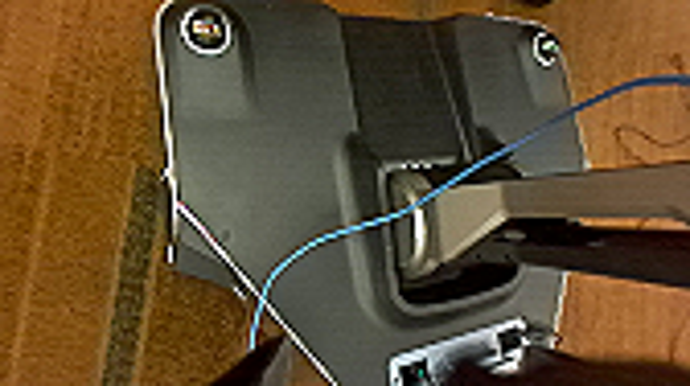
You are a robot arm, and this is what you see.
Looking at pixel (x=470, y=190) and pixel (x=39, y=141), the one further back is pixel (x=39, y=141).
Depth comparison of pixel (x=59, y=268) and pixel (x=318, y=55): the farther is pixel (x=59, y=268).
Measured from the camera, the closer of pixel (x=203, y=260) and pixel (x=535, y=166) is pixel (x=203, y=260).
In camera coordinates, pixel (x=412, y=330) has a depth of 44.9 cm.
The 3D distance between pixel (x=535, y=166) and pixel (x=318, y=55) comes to 37.2 cm.
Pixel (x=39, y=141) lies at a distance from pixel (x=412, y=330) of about 65.3 cm.
